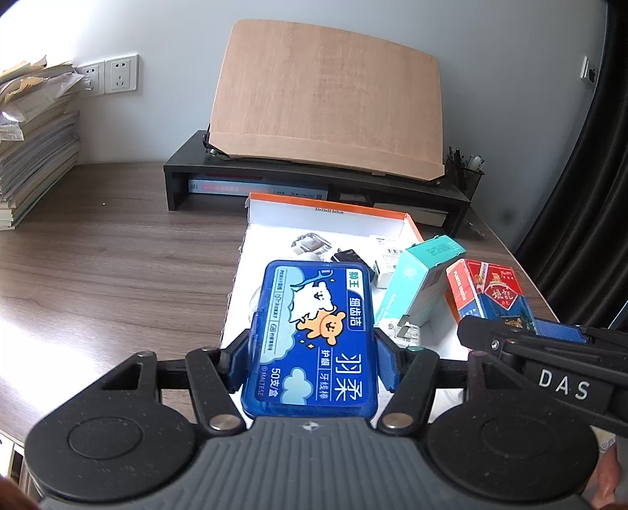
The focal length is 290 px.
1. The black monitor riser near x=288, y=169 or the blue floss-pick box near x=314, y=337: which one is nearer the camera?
The blue floss-pick box.
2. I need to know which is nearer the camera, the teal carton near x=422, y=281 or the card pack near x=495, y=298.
The card pack.
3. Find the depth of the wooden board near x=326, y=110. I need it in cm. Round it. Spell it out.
Forty-one centimetres.
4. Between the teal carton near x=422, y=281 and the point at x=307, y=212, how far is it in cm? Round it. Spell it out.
Twenty-one centimetres.
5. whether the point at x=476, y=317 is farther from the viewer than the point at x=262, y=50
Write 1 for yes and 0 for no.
0
